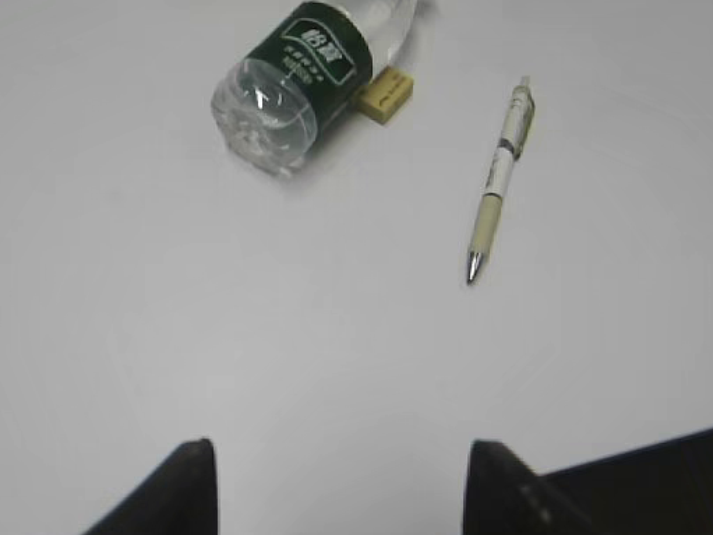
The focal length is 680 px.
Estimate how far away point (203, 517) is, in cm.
10.7
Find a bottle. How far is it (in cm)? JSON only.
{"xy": [275, 101], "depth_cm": 36.0}
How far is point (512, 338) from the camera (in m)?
0.35
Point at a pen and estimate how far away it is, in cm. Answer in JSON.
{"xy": [521, 111], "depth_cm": 40.6}
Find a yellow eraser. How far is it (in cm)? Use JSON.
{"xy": [381, 99], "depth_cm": 40.7}
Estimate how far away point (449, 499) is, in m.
0.32
